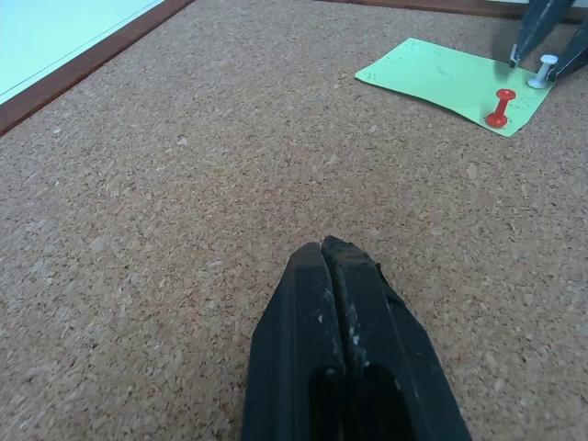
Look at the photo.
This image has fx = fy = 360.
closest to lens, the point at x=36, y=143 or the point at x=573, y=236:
point at x=573, y=236
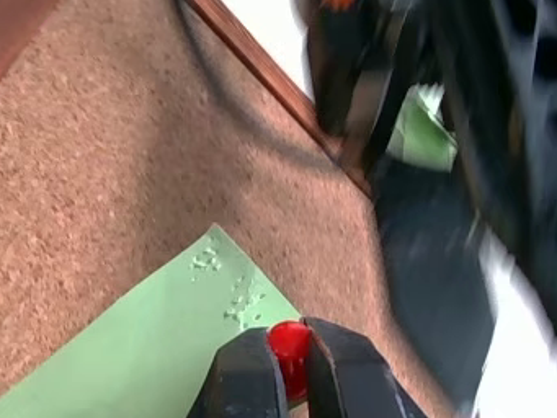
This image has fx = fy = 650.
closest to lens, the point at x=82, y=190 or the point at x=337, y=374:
point at x=337, y=374
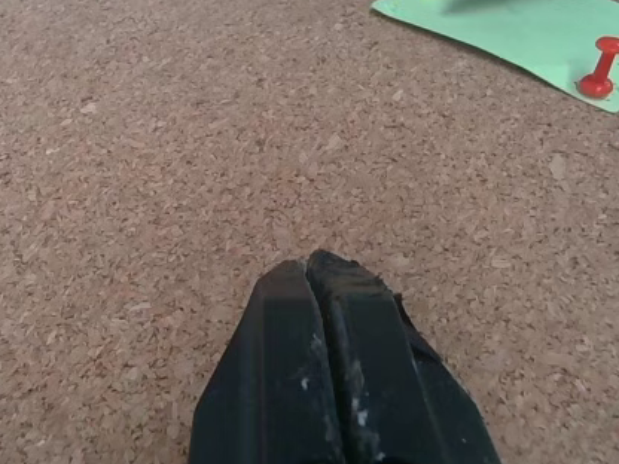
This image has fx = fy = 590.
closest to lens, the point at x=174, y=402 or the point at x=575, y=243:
point at x=174, y=402
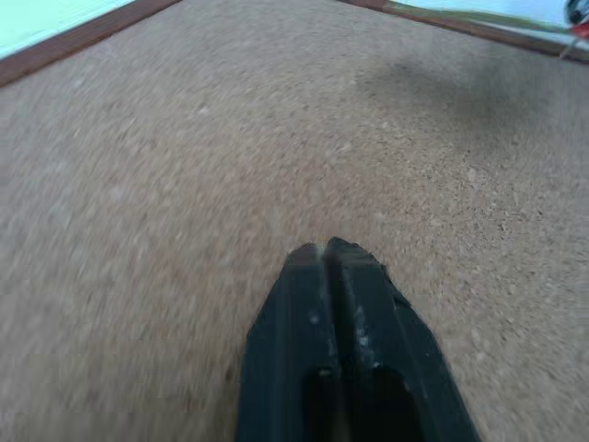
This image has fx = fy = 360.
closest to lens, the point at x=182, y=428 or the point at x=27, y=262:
point at x=182, y=428
